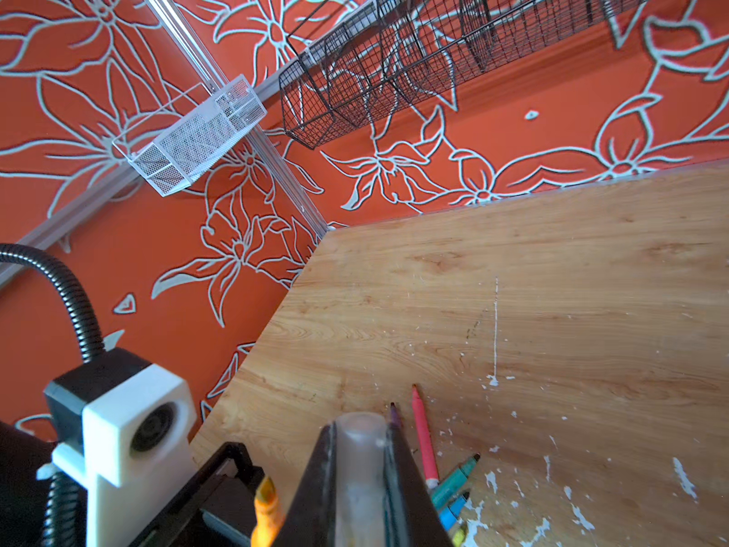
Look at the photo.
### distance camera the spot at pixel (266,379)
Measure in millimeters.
About 643 mm.

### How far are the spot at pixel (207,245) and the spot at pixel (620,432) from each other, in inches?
~30.7 in

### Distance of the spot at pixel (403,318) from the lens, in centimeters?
The depth is 55.9 cm.

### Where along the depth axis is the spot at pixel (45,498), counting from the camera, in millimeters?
Its depth is about 162 mm.

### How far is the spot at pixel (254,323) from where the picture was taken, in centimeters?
Roughly 81.1 cm from the viewpoint.

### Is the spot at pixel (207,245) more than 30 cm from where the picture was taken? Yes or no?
Yes

